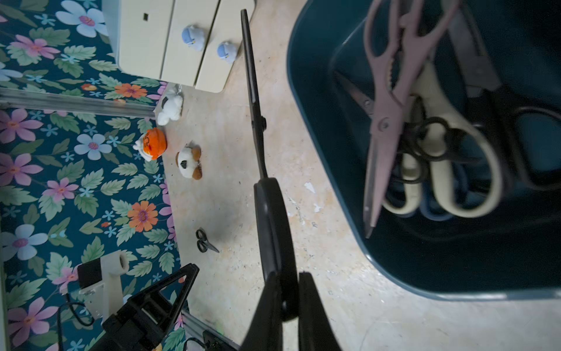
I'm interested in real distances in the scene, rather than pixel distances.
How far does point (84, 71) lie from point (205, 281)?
67.4 cm

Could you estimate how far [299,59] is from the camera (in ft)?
0.645

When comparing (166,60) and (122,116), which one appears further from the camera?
(122,116)

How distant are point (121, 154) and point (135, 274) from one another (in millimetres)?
404

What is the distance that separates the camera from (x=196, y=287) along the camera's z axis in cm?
63.6

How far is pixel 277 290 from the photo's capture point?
0.079 metres

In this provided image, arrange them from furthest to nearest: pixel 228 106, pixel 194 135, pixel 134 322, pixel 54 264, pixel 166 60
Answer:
pixel 54 264 > pixel 194 135 > pixel 228 106 > pixel 166 60 > pixel 134 322

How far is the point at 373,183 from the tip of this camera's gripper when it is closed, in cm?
10.5

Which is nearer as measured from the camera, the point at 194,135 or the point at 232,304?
the point at 232,304

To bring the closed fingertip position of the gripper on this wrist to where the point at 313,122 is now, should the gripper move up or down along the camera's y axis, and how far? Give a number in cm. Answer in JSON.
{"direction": "up", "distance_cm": 9.4}

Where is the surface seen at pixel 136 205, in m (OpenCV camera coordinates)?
(-0.559, 0.118, 0.720)

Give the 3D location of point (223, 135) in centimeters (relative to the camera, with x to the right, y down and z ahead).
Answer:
(-13.9, -7.3, 42.5)

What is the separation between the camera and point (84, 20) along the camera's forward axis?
17.97 inches

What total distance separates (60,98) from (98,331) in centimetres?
68.8

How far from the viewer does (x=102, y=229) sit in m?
0.655

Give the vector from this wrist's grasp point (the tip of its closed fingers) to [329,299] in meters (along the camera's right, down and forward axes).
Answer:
(0.057, 0.116, 0.178)

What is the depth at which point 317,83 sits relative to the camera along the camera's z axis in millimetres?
213

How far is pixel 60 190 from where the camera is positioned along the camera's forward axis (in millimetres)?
604

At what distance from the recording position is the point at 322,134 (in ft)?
0.610

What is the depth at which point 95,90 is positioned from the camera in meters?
0.647

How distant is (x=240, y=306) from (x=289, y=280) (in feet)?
1.477

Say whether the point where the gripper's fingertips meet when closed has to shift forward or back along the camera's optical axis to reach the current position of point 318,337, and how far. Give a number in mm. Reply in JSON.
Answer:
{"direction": "back", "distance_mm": 36}

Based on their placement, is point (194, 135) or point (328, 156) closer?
point (328, 156)

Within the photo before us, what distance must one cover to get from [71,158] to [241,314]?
70.8 centimetres

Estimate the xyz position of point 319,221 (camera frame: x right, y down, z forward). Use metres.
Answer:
(0.044, 0.065, 0.273)

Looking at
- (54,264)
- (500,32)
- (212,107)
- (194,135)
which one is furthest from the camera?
(54,264)

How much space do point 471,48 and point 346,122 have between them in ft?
0.357
